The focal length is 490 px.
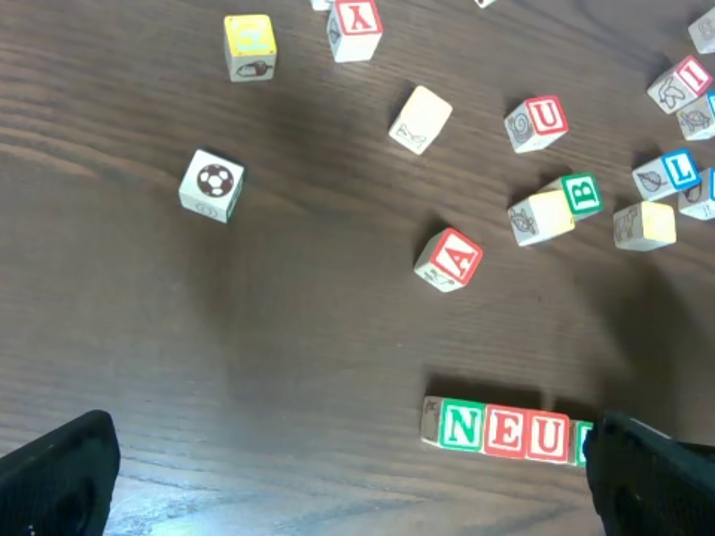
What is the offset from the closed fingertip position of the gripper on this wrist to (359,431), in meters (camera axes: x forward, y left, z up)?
(0.215, -0.004, -0.071)

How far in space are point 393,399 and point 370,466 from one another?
0.044 m

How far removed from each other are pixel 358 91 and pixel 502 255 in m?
0.163

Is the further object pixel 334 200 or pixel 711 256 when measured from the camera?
pixel 711 256

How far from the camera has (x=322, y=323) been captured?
318 millimetres

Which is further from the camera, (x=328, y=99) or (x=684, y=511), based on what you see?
(x=328, y=99)

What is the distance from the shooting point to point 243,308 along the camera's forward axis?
30.7cm

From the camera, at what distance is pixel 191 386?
0.289 metres

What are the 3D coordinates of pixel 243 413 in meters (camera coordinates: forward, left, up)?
(0.294, 0.070, -0.089)

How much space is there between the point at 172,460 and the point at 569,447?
24.9 centimetres

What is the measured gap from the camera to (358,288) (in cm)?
32.9

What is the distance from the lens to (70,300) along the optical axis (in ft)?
0.925

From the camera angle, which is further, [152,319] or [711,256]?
[711,256]

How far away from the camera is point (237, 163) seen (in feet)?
1.068

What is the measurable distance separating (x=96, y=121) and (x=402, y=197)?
0.211 m

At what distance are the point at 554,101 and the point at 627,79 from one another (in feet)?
0.406

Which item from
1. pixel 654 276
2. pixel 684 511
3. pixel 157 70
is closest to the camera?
pixel 684 511

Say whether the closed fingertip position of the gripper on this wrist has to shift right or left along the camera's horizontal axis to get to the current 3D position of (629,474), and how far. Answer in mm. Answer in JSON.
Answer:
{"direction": "right", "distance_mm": 46}

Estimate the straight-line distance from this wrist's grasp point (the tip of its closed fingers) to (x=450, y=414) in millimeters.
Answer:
217

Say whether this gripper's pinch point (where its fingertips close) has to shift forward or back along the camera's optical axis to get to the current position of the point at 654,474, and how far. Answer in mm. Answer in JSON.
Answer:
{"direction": "back", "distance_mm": 23}

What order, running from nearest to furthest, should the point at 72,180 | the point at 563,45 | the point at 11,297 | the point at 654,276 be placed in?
1. the point at 11,297
2. the point at 72,180
3. the point at 654,276
4. the point at 563,45

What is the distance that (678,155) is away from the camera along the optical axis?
0.388 m

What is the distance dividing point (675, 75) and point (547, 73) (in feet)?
0.358

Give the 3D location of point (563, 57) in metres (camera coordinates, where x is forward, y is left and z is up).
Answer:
(0.421, -0.178, 0.183)

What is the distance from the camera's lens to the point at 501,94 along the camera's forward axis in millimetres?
395

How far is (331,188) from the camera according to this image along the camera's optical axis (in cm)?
33.9

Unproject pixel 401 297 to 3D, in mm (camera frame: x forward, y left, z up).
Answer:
(336, -30, -20)
